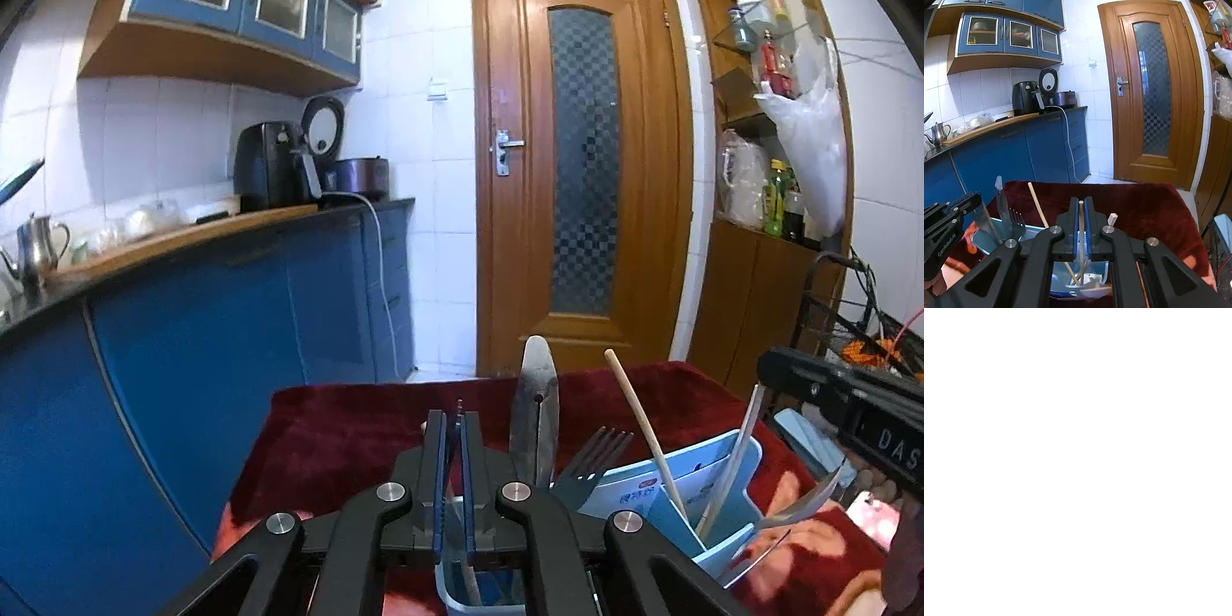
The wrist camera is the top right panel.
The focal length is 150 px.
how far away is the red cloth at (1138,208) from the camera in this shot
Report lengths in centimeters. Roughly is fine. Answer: Around 32 cm.
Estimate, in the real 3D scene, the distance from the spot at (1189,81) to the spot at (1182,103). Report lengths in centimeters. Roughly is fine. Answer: Around 22 cm.
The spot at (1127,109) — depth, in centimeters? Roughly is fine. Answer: Around 120 cm.
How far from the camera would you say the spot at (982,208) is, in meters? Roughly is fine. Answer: Around 0.17 m.
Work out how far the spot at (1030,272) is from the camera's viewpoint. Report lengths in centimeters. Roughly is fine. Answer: Around 4 cm.
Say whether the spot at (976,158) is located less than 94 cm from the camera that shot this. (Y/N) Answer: Y.
